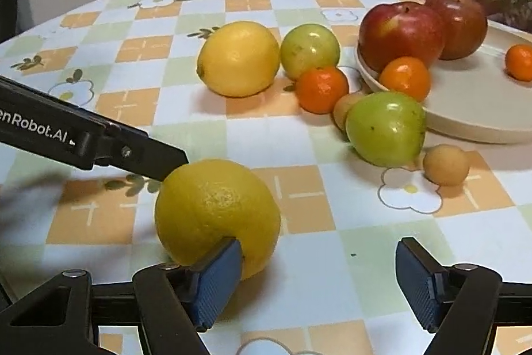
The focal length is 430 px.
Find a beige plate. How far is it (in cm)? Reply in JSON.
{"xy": [473, 103], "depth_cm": 32.0}
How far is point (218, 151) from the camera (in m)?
0.271
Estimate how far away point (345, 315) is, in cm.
18.2
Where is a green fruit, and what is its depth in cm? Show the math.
Location: (387, 126)
Edge pixels: (345, 129), (425, 129)
Size in the image = 425 - 345 = 80 px
Real size: about 4.7 cm
Depth = focal length * real size / size in the image = 430 * 4.7 / 80 = 25.3 cm
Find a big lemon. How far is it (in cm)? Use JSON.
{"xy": [208, 202], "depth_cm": 14.6}
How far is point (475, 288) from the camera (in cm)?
8.5
